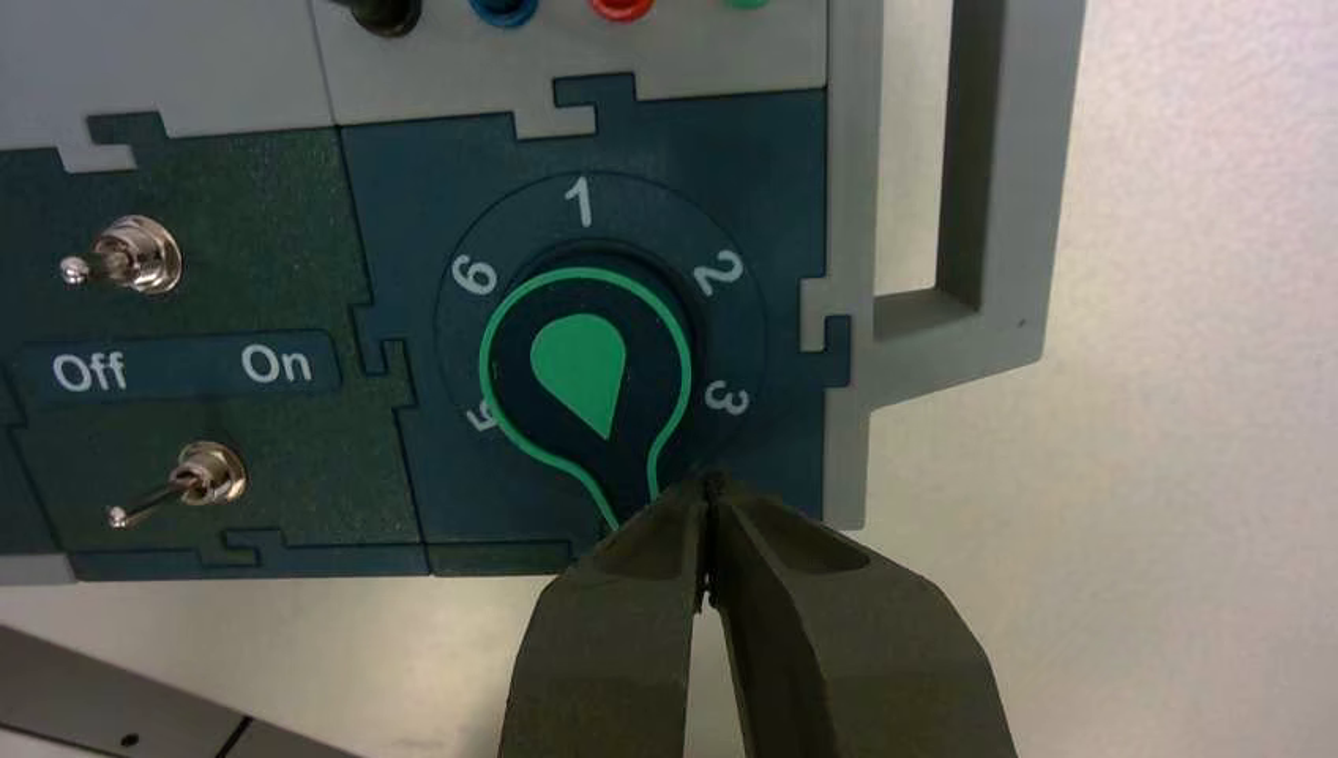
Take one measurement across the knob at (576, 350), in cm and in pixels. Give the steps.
Actual size ≈ 4.2 cm
Edges: (509, 292), (673, 433)
Size in pixels = √((673 - 509)² + (433 - 292)²) = 216 px
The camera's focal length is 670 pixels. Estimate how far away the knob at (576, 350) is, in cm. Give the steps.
Depth = focal length · actual size / size in pixels = 670 · 4.2 / 216 = 13.0 cm
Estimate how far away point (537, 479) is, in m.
0.161
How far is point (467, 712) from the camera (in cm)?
30.4
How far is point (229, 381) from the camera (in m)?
0.157
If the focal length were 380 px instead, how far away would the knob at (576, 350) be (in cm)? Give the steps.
Depth = focal length · actual size / size in pixels = 380 · 4.2 / 216 = 7.4 cm
